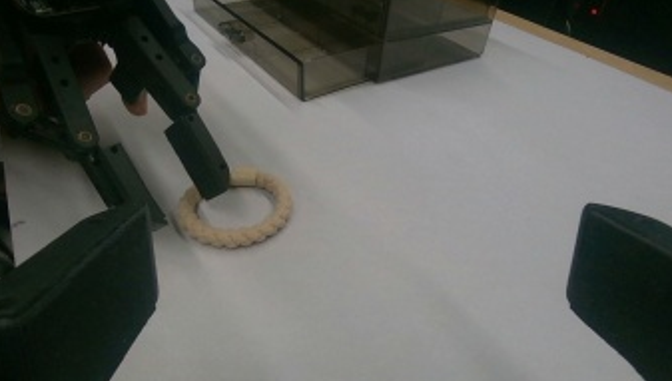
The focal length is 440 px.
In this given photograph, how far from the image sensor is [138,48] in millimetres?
205

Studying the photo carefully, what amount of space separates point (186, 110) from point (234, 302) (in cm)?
9.6

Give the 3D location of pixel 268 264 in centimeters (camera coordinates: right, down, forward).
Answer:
(-3.2, 3.5, 20.2)

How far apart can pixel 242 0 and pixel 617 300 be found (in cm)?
48.6

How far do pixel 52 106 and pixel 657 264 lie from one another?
20.8 centimetres

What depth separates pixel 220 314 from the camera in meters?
0.179

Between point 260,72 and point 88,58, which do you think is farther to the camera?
point 260,72

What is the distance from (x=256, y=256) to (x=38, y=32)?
0.445 feet

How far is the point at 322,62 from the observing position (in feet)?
1.064

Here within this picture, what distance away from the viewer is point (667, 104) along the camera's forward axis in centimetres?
38.1

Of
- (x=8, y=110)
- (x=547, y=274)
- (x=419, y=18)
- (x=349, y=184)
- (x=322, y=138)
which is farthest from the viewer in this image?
(x=419, y=18)

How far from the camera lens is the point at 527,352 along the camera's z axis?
18.1 centimetres

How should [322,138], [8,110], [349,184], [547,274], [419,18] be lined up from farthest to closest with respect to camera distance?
[419,18] → [322,138] → [349,184] → [547,274] → [8,110]

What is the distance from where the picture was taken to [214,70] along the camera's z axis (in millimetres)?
358

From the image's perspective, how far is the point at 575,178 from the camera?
28.4 cm

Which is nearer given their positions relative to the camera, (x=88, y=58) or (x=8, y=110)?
(x=8, y=110)

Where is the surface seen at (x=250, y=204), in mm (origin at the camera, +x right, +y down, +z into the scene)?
(-47, 8, 233)

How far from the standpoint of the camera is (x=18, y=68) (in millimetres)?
170

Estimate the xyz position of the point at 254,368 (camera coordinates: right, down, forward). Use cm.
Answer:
(-3.1, 6.7, 16.2)

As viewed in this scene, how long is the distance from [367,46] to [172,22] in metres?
0.176

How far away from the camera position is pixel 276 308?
0.605 feet

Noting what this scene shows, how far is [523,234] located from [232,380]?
0.548 ft

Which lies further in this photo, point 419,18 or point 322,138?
point 419,18
